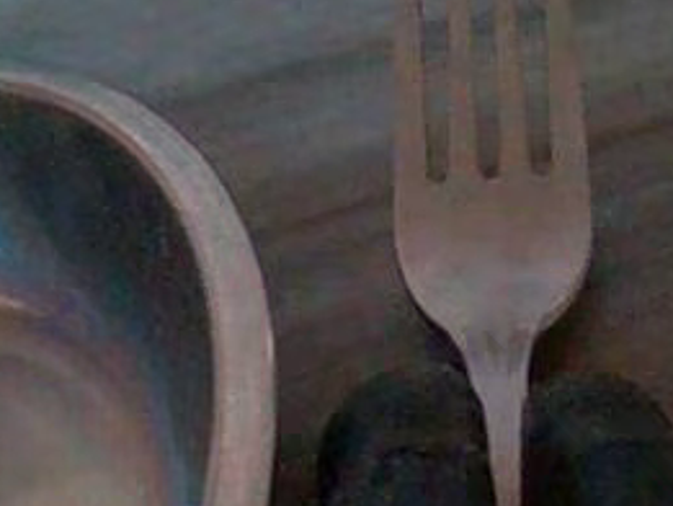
Q: Give me the range from the camera to point (238, 385).
(A) 9.3 cm (B) 14.2 cm
A: A
Q: From the camera's viewpoint, is point (86, 148) closer in than point (287, 65)?
(A) No (B) Yes
A: B
Q: What distance separates the fork located at (488, 192) from the camera?
(A) 26.4 cm (B) 12.7 cm (C) 6.1 cm
A: B
Q: Point (174, 148) — depth?
(A) 12.7 cm (B) 27.0 cm
A: A
